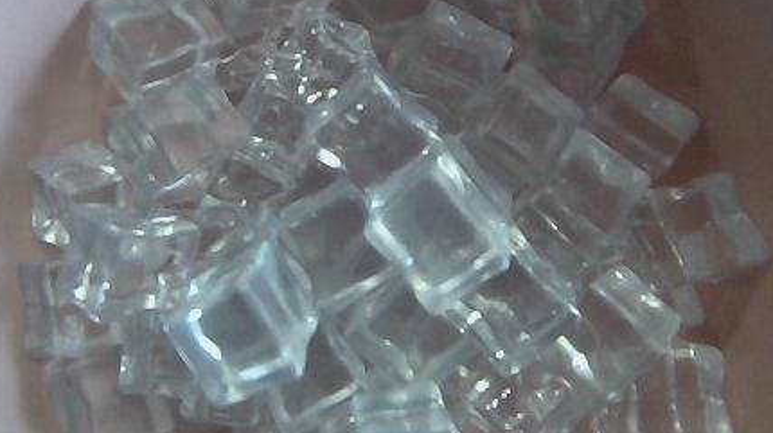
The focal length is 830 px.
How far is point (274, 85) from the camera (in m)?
0.196
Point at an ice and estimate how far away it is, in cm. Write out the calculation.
Pixel: (157, 29)
Endpoints: (92, 58), (206, 4)
Apparent span = √((206 - 92)² + (58 - 4)²) = 126 px
Physical span ≈ 2.9 cm
Depth = focal length · physical span / apparent span = 830 · 2.9 / 126 = 19.1 cm
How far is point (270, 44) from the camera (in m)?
0.197
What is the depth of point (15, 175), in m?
0.199
